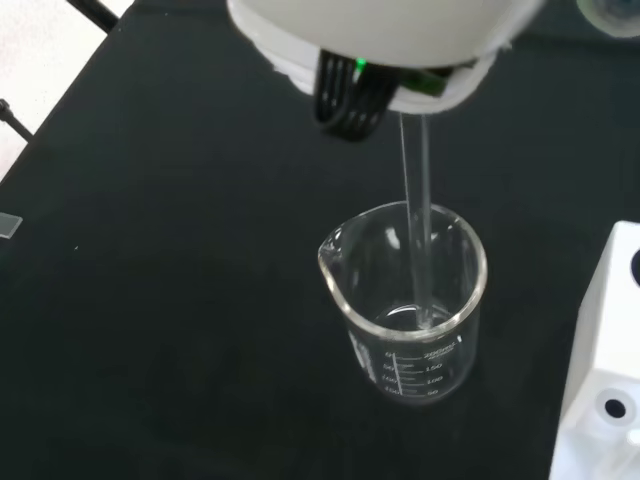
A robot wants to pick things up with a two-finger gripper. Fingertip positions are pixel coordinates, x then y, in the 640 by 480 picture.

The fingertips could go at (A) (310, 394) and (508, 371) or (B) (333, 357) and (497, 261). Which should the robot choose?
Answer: B

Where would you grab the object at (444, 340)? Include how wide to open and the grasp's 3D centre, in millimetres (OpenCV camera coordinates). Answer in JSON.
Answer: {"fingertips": [[308, 304], [502, 286]], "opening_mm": 90, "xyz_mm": [38, 26, 286]}

